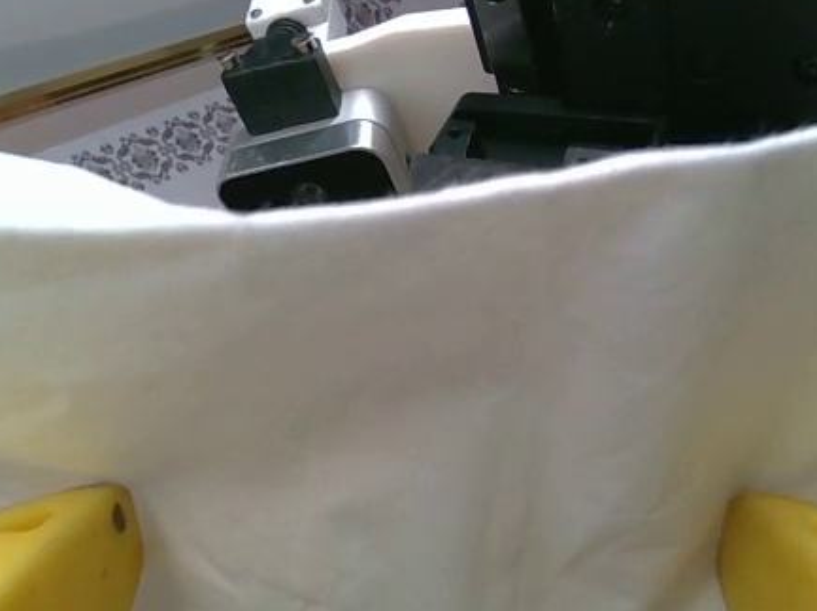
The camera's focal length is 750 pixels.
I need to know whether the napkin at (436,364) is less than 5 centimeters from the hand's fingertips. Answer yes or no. Yes
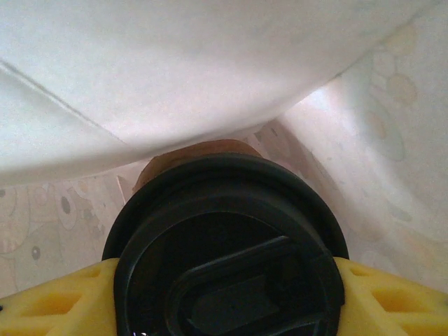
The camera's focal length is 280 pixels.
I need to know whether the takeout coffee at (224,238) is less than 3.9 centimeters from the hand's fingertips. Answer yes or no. Yes
